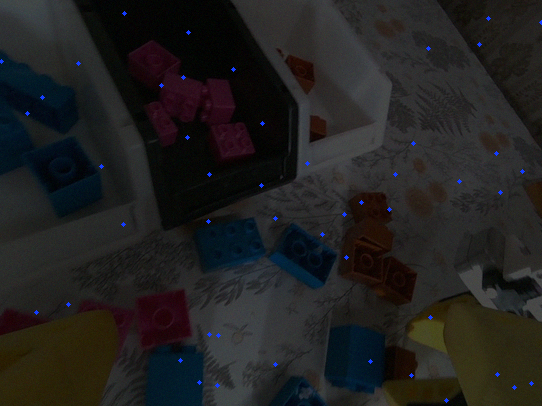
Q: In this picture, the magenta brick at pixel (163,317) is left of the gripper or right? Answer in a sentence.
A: To center on the magenta brick at pixel (163,317), the arm must translate left.
